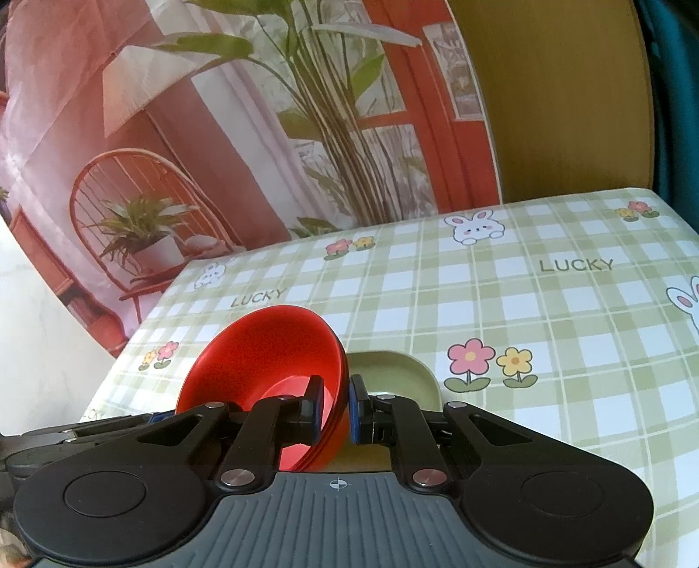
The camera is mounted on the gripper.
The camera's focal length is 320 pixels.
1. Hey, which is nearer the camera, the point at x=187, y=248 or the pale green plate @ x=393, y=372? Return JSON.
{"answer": "pale green plate @ x=393, y=372"}
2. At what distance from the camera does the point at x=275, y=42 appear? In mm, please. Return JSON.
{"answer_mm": 359}
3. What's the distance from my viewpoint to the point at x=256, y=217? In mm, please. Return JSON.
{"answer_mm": 623}
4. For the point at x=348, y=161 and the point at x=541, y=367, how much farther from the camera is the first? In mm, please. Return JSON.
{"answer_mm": 263}
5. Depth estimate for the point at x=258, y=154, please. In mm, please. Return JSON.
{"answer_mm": 515}
